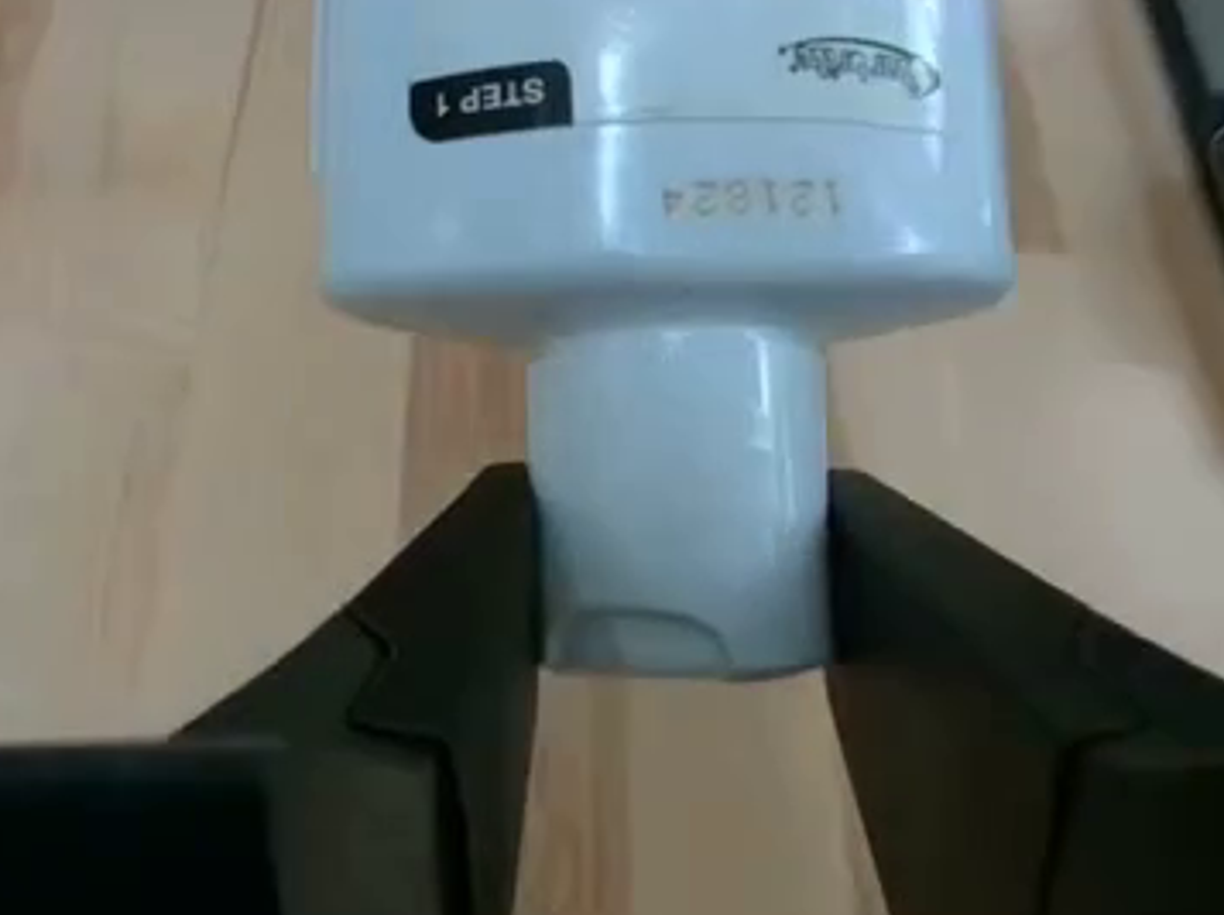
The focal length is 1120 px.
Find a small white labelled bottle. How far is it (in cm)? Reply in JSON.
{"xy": [660, 135], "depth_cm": 9.0}
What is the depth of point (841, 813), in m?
0.217
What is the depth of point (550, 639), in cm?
9.4
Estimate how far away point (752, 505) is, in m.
0.092
